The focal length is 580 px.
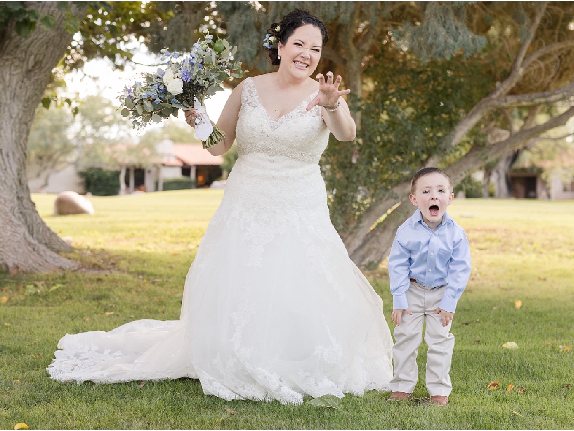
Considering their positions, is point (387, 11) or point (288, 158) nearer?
point (288, 158)

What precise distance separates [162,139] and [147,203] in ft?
50.6

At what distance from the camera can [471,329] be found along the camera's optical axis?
523 centimetres

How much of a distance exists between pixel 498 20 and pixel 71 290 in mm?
6580

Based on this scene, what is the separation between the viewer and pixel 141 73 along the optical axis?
3507mm

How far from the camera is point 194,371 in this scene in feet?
12.1

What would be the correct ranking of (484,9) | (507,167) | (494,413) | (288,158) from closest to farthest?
(494,413)
(288,158)
(484,9)
(507,167)

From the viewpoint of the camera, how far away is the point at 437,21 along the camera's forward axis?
262 inches

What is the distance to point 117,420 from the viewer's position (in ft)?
10.00

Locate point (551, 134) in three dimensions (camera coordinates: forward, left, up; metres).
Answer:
(26.55, -12.02, 3.66)

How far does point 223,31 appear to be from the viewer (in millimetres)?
8165

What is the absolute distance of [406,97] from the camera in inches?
316

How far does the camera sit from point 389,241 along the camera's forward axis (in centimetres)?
862

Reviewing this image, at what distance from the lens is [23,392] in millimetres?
3471

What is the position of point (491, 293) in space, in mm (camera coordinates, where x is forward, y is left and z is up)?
(7310, -2555, -971)

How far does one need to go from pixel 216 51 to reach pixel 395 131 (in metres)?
4.86

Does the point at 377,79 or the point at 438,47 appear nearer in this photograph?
the point at 438,47

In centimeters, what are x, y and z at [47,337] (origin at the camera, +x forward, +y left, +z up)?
(474, 195, -99)

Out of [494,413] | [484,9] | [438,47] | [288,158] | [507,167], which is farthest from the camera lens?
[507,167]

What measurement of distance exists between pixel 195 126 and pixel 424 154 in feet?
17.2

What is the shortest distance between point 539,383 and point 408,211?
190 inches

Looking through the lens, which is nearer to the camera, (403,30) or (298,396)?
(298,396)

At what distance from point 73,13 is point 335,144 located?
372 centimetres
